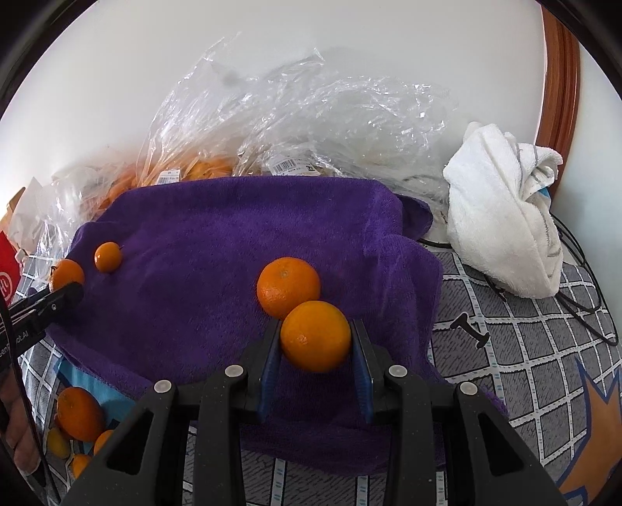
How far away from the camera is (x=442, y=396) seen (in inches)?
2.54

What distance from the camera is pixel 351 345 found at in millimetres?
104

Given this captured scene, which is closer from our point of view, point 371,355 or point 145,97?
point 371,355

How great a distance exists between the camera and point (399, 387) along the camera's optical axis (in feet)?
0.223

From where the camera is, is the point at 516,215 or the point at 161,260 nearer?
the point at 516,215

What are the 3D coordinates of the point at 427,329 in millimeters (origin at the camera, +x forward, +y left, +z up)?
(114, -59, -34)

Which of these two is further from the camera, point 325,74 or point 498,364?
point 325,74

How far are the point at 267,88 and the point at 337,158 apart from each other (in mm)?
151

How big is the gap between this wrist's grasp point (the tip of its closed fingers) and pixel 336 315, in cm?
2.7

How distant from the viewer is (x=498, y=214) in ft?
0.466

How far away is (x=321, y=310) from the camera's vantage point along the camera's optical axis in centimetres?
10.7

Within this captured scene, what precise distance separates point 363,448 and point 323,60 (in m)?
0.386

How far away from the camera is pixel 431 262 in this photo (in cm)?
13.3

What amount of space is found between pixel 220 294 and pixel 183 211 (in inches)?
5.27

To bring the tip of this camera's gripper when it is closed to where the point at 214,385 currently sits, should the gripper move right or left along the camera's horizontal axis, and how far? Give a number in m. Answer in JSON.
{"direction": "left", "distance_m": 0.035}

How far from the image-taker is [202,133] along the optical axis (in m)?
0.277

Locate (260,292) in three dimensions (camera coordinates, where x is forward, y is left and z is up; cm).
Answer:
(14.2, 3.4, -1.7)

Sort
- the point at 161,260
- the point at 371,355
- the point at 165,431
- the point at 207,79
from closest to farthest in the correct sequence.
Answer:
the point at 165,431
the point at 371,355
the point at 161,260
the point at 207,79

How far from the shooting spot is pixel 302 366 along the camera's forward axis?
0.099 meters

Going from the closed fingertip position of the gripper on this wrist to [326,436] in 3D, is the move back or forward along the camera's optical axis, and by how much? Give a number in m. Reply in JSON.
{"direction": "back", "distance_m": 0.054}

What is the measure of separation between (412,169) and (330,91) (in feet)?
0.461

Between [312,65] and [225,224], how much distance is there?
0.243 meters

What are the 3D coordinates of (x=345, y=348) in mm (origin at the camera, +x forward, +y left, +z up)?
(101, -13, -37)

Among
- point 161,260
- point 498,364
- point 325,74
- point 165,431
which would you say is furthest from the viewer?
point 325,74

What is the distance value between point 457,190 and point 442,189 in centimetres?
5.2

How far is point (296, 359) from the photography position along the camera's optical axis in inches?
3.89

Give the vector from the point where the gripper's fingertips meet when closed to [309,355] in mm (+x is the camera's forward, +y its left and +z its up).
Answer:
(-32, 4, -2)
